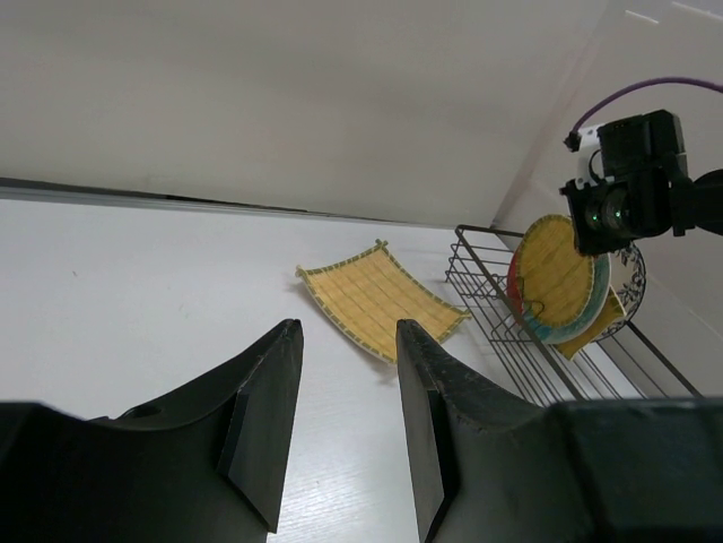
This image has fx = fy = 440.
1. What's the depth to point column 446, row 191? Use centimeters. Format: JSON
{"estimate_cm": 100.0}
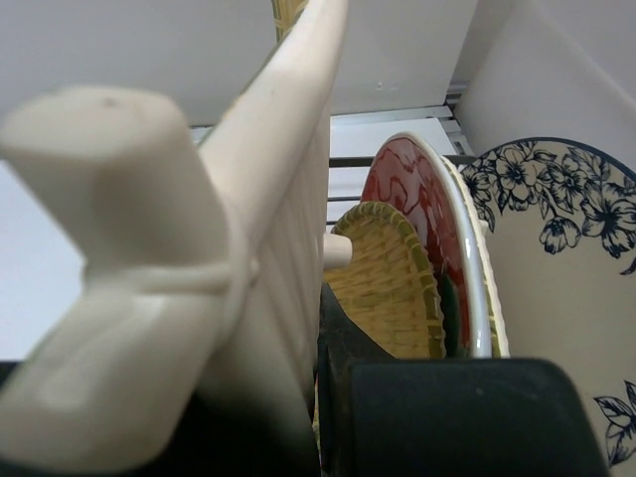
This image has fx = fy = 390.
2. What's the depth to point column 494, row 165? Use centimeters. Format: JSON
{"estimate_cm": 25.3}
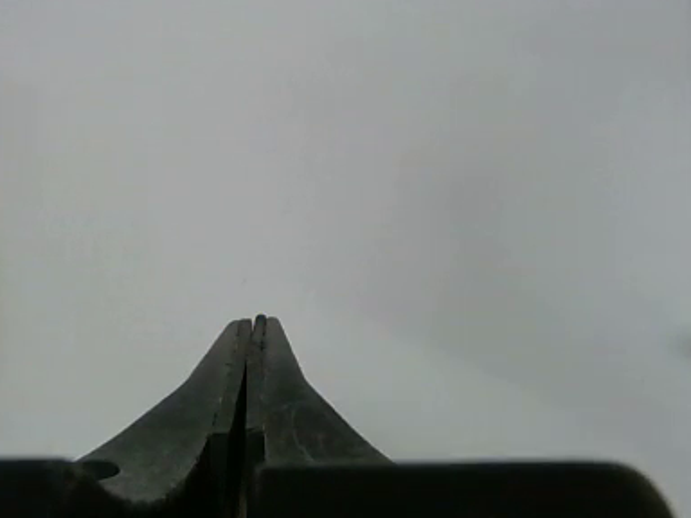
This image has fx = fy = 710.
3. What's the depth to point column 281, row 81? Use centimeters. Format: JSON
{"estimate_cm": 29.8}
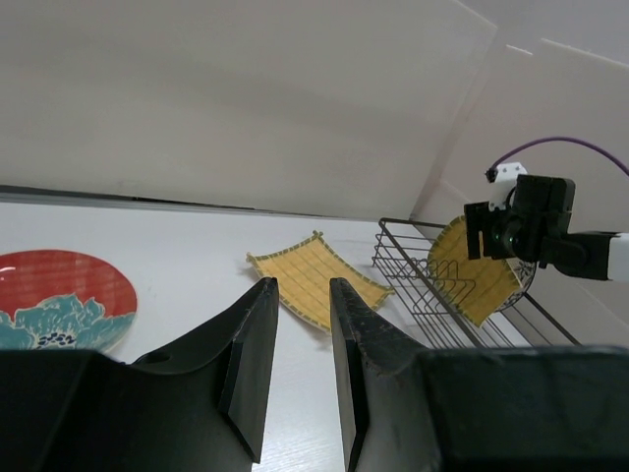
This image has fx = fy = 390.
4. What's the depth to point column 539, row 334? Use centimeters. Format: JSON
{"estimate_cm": 86.6}
